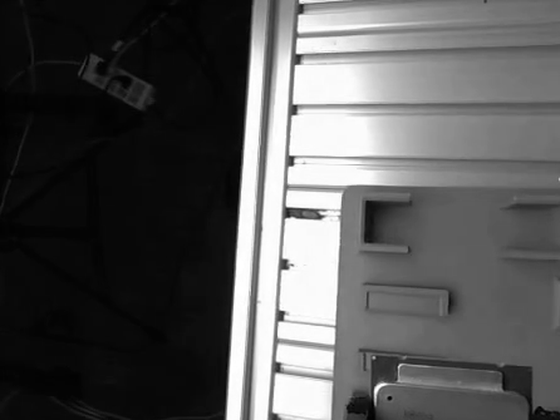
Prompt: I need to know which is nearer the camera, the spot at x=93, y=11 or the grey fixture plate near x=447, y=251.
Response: The grey fixture plate near x=447, y=251.

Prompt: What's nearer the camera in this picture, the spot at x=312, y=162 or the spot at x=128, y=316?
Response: The spot at x=312, y=162.

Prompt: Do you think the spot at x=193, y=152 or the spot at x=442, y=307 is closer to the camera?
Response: The spot at x=442, y=307.

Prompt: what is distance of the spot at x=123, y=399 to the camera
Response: 123cm.

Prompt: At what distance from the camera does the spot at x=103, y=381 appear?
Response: 124cm.

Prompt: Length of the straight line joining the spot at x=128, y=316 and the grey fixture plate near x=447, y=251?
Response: 105cm.

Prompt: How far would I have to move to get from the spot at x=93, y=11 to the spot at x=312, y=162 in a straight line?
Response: 119cm.

